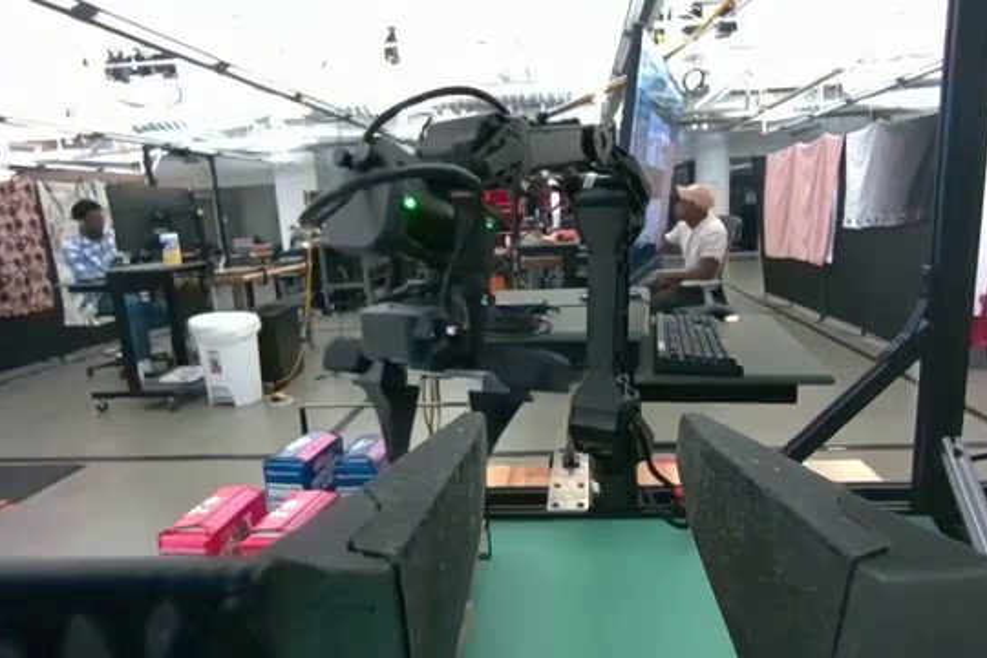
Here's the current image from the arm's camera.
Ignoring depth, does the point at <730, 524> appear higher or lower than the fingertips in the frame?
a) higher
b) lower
b)
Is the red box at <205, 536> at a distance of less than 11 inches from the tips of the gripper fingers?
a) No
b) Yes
a)
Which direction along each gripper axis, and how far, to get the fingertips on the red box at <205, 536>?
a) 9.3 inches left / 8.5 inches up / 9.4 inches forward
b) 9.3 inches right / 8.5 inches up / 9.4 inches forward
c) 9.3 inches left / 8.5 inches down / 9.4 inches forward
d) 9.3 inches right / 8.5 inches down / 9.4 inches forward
c)
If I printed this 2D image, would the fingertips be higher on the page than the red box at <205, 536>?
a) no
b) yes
b)
